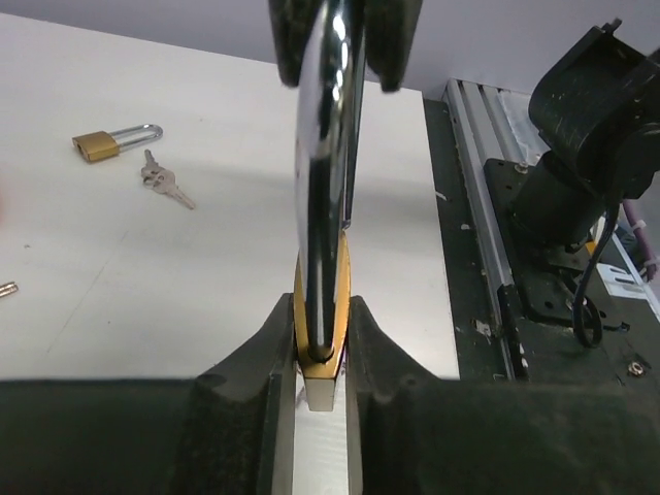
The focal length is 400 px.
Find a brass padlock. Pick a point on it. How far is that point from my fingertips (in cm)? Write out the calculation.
Where the fingertips would meet: at (322, 303), depth ≈ 14.9 cm
Brass padlock: at (101, 144), depth ≈ 33.7 cm
Forward = object depth - fingertip depth = 33.7 - 14.9 = 18.8 cm
Right of the fingertips ≈ -19.3 cm
Down from the fingertips ≈ -11.1 cm
Distance = √(forward² + right² + down²) = √(18.8² + (-19.3)² + (-11.1)²) = 29.1 cm
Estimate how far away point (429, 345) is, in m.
0.262
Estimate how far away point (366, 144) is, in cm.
42.0
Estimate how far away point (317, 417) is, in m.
0.219
